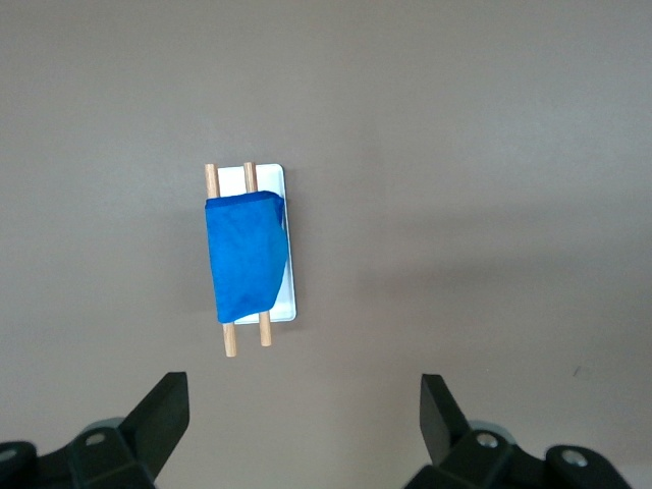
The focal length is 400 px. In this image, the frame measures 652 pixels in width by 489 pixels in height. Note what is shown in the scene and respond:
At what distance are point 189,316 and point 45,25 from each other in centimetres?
47.0

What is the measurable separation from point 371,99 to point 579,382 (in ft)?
1.839

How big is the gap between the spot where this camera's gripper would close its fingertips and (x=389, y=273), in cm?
46.1

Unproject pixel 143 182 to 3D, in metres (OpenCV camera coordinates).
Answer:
(-0.281, -0.100, 0.594)

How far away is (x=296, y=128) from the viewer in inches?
22.95

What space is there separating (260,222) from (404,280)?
252 mm

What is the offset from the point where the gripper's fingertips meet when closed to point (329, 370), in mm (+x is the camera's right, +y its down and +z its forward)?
(11, 133, 471)

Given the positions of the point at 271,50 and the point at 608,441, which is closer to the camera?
the point at 271,50

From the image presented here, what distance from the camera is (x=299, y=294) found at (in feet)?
2.029

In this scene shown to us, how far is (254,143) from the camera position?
58.6cm

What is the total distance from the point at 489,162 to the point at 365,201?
7.66 inches

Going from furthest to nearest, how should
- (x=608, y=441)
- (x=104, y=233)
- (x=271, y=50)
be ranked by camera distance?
(x=608, y=441) > (x=104, y=233) > (x=271, y=50)

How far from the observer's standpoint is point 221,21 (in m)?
0.562

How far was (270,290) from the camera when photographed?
1.671 feet

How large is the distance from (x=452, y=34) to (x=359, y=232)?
1.038ft

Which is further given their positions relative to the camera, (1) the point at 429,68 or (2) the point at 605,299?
(2) the point at 605,299

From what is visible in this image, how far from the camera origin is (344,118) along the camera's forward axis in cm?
58.1

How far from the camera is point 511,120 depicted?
58.0cm

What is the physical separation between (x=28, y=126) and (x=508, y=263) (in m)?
0.756

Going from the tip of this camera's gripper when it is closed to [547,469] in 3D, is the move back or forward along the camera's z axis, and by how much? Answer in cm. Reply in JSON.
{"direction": "back", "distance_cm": 6.4}

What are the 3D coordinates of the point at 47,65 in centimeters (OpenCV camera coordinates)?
(-41.1, -26.7, 57.1)

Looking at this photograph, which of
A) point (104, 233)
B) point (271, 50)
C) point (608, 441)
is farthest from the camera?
point (608, 441)

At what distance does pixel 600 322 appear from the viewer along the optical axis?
2.045 feet

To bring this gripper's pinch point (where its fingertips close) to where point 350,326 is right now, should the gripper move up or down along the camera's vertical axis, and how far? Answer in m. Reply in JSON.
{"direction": "down", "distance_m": 0.060}

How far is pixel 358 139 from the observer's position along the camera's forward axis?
0.585m

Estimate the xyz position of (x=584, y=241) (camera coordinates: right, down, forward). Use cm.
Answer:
(39.4, -1.1, 60.5)

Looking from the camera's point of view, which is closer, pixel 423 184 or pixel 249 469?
pixel 423 184
